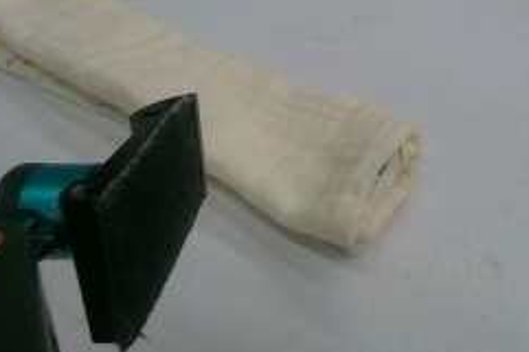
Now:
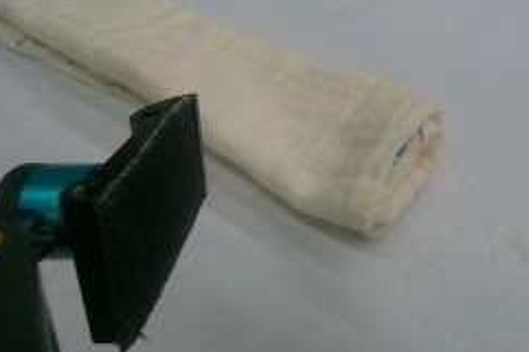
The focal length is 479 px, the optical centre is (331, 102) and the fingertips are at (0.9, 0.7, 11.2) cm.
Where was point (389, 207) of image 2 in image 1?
[370, 224]
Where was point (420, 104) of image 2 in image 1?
[400, 125]
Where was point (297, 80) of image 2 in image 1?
[283, 102]
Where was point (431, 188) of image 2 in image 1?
[409, 205]
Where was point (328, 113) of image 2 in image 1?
[312, 133]
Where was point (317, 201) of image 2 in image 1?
[302, 217]
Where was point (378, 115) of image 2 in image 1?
[360, 136]
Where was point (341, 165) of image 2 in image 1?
[324, 183]
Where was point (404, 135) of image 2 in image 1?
[385, 155]
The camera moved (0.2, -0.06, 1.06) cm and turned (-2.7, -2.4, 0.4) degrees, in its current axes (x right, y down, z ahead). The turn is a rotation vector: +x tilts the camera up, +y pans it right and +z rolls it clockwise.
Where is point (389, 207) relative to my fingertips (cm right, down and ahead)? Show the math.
In image 1: (370, 224)
Lens distortion: small
With the camera's turn undone = (370, 224) rotated by (2.7, 2.4, -0.4) degrees = (391, 200)
Disparity in y = 200 − 207 = -7 px, too small to triangulate
Depth by eye ≈ 18.3 cm
Right of the camera = (x − centre x) × depth ÷ focal length = (389 − 331) × 18.3 ÷ 479 = 2.2 cm
Down from the camera = (y − centre y) × depth ÷ focal length = (207 − 102) × 18.3 ÷ 479 = 4.0 cm
From the fingertips = (right, down, depth) − fingertips = (2.2, 4.0, 18.3) − (0.9, 0.7, 11.2) = (1.3, 3.3, 7.1) cm
Between the fingers? no
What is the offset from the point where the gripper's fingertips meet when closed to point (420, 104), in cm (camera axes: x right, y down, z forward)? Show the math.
In image 1: (400, 125)
Lens distortion: small
With the camera's turn undone = (400, 125) rotated by (2.7, 2.4, -0.4) degrees = (421, 102)
Disparity in y = 102 − 104 = -2 px, too small to triangulate
Depth by eye ≈ 19.8 cm
Right of the camera = (x − centre x) × depth ÷ focal length = (420 − 331) × 19.8 ÷ 479 = 3.7 cm
Down from the camera = (y − centre y) × depth ÷ focal length = (104 − 102) × 19.8 ÷ 479 = 0.1 cm
From the fingertips = (right, down, depth) − fingertips = (3.7, 0.1, 19.8) − (0.9, 0.7, 11.2) = (2.8, -0.6, 8.6) cm
Between the fingers? no
